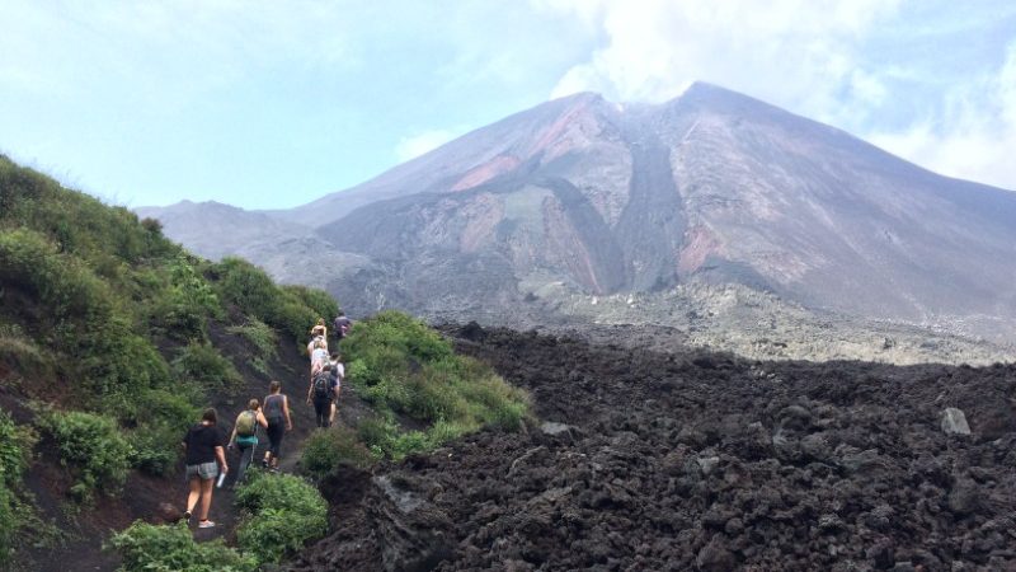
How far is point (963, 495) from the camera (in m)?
7.047
